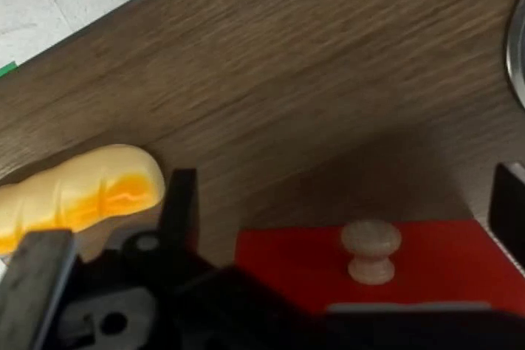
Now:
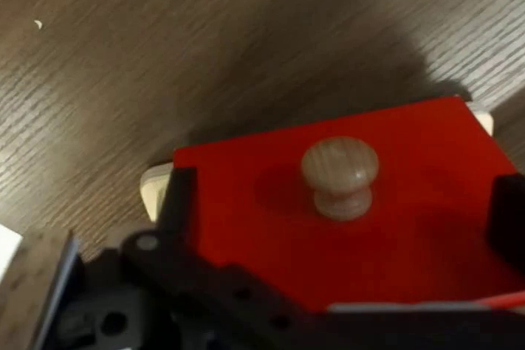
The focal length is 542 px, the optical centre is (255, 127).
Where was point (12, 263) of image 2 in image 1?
on the gripper
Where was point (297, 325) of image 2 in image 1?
on the gripper
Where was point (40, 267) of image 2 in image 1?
on the gripper
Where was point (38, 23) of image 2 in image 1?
hidden
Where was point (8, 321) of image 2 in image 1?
on the gripper
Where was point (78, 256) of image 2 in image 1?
on the gripper
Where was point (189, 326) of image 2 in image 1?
on the gripper
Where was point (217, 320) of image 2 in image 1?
on the gripper
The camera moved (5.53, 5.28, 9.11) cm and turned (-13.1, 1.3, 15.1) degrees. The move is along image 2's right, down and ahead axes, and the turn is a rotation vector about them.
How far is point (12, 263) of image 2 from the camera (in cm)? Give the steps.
Match in image 1: it moves with the camera, so can't triangulate
Estimated depth: about 10.5 cm
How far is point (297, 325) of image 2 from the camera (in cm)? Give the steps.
Match in image 1: it moves with the camera, so can't triangulate
Estimated depth: about 8.3 cm
